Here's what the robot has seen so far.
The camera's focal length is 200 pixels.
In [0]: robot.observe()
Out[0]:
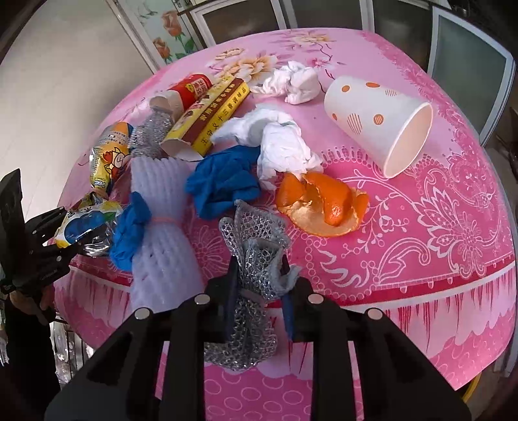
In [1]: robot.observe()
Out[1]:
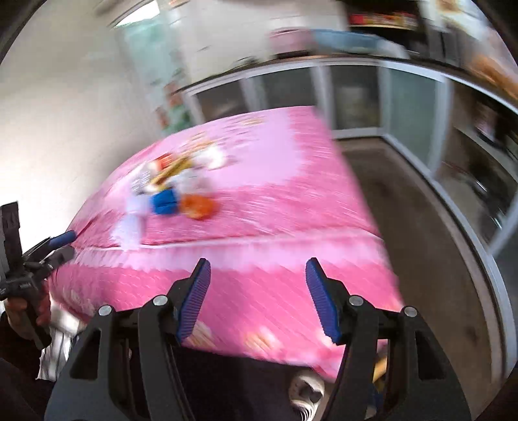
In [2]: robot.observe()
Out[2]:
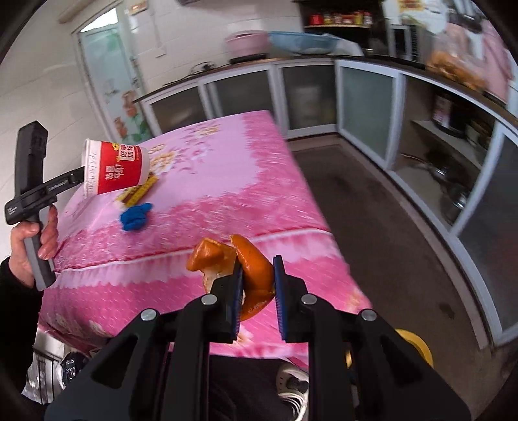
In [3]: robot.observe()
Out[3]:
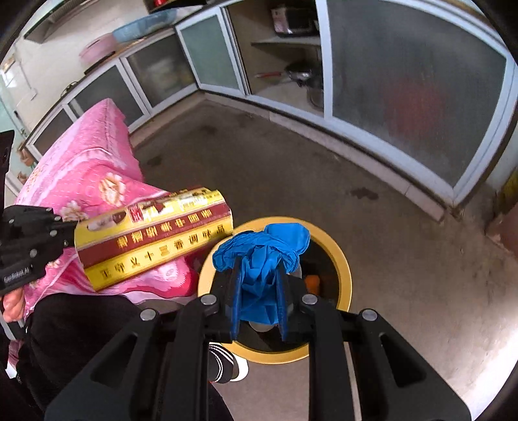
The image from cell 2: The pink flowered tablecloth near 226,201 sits 35.5 centimeters from the camera.
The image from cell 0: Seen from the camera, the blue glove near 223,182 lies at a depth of 14.1 centimeters.
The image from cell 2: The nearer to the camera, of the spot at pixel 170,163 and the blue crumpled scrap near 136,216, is the blue crumpled scrap near 136,216.
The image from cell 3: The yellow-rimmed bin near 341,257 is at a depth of 32.9 centimeters.
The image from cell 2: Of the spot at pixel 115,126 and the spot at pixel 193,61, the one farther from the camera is the spot at pixel 115,126.
